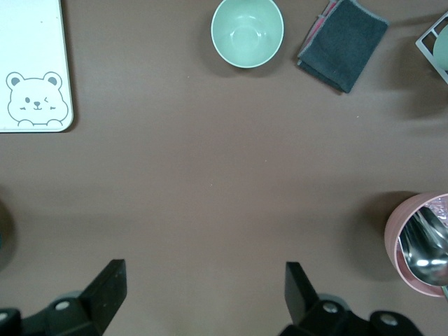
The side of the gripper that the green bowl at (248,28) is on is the right.
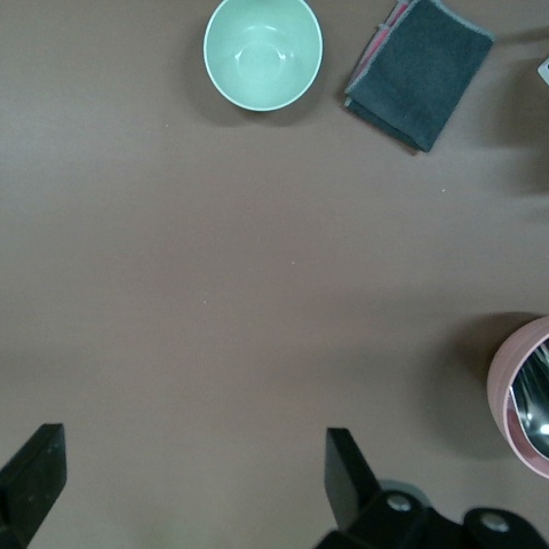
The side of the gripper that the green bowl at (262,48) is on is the right.
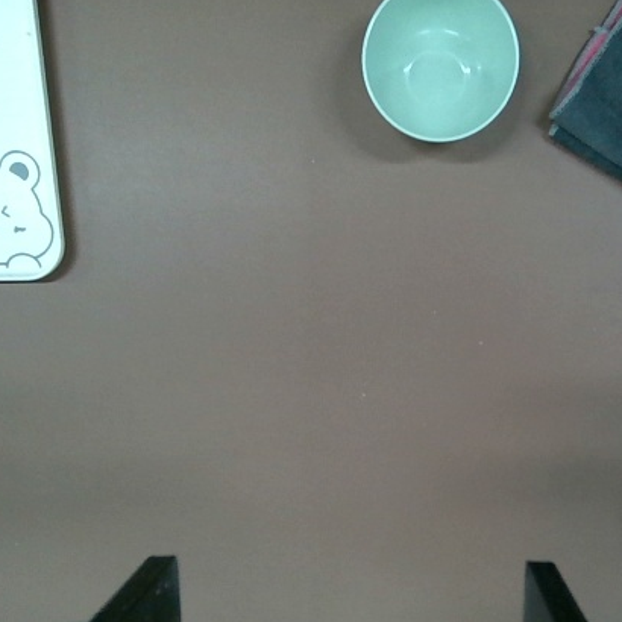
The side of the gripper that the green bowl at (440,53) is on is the right.
